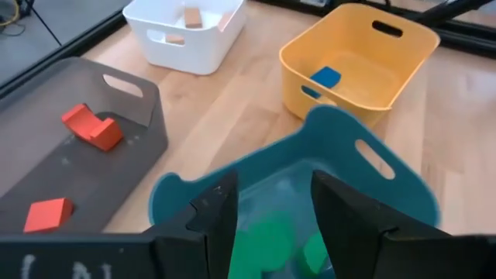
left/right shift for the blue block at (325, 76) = right by 10.1 centimetres
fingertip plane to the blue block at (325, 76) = 28.5 centimetres
